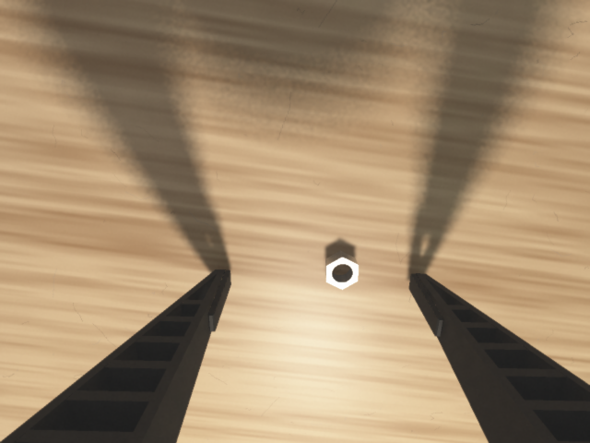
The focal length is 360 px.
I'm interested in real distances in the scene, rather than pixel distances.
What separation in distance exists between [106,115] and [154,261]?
0.06 m

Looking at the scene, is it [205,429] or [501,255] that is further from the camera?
[205,429]

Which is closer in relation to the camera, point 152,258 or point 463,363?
point 463,363

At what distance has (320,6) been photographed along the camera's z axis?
0.12 m

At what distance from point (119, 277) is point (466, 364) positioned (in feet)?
0.45

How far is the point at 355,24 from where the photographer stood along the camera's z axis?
0.402ft

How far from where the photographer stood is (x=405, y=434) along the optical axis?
18.7cm

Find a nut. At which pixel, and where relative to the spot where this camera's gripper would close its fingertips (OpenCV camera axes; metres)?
(346, 277), offset (0.011, -0.001, -0.001)

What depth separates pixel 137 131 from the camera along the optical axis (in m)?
0.13

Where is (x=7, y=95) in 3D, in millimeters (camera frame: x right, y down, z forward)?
(-104, -46, 129)

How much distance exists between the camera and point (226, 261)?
15.2 centimetres

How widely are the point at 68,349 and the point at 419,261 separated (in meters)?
0.17

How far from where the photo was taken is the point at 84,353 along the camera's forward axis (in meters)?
0.17

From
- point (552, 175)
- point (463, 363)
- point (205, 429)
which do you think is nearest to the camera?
point (463, 363)

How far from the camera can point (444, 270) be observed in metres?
0.15

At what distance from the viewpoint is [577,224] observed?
14.8cm

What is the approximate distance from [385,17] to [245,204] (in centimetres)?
8.3

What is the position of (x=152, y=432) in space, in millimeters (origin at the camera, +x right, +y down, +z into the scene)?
(-30, 45, 76)
